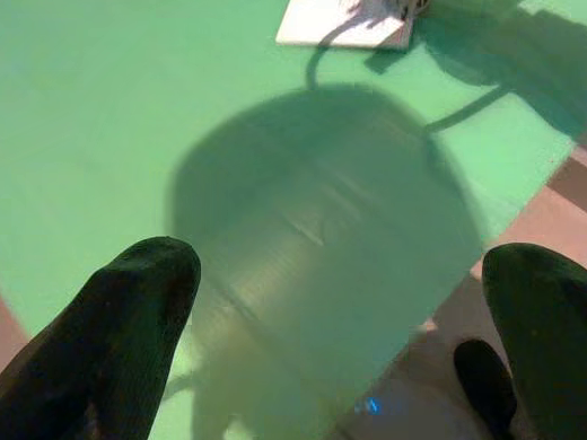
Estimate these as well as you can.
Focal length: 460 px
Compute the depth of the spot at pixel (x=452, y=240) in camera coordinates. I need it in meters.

About 0.219 meters

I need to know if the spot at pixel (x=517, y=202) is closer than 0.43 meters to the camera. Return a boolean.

True

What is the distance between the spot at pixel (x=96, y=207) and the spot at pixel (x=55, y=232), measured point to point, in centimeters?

About 2.5 centimeters

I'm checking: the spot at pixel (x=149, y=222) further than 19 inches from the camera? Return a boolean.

False

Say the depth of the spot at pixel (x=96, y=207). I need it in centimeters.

About 25.4 centimeters

